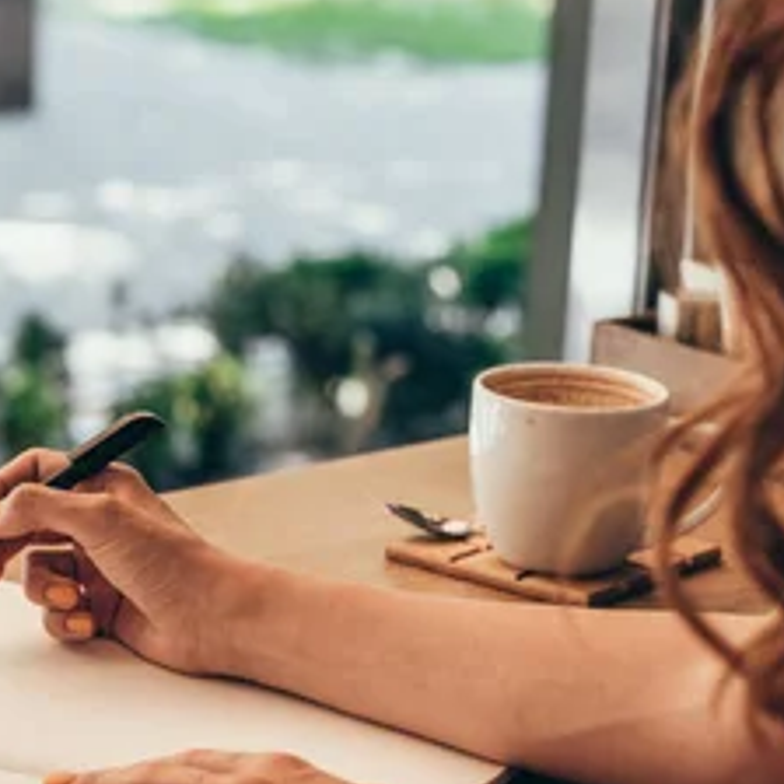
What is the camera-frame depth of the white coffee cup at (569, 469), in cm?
135.9
